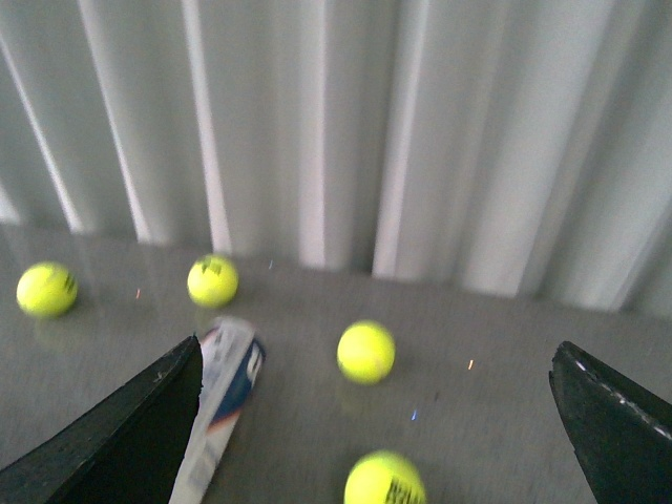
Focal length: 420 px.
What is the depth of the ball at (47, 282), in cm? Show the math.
Real size ≈ 7.5 cm
Edges: (47, 261), (47, 317)
Size in pixels = 317 - 261 = 56 px
Distance from the camera = focal length * real size / size in pixels = 420 * 7.5 / 56 = 56.2 cm
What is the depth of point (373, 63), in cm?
53.3
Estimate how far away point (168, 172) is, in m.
0.676
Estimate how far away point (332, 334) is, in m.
0.564
